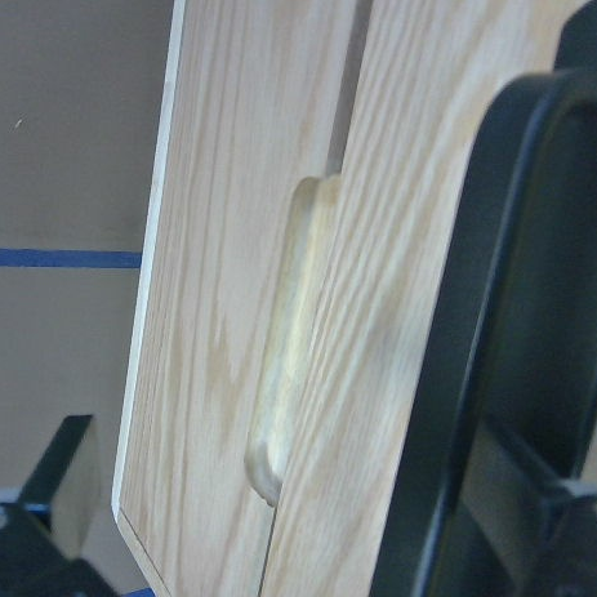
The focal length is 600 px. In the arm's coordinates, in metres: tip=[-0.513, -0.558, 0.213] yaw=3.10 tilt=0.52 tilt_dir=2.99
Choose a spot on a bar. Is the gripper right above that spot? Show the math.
Bar: at (515, 275)
Spot straight below the gripper: (75, 271)
Error right in the image ≈ 0.025 m
Error up in the image ≈ 0.049 m
Image right, in the arm's axes = (cos(yaw), sin(yaw)) = (cos(3.10), sin(3.10)) = (-0.999, 0.042)
Image up, in the arm's axes = (-sin(yaw), cos(yaw)) = (-0.042, -0.999)
Move = error right × image right + error up × image up = 0.025 × (-0.999, 0.042) + 0.049 × (-0.042, -0.999) = (-0.027, -0.048) m
New position = tip + move = (-0.513, -0.558) + (-0.027, -0.048) = (-0.540, -0.606) m
Length of the move = √((-0.027)² + (-0.048)²) = 0.055 m
Lined up (within 0.02 m)? 0.055 ≥ 0.02, so no
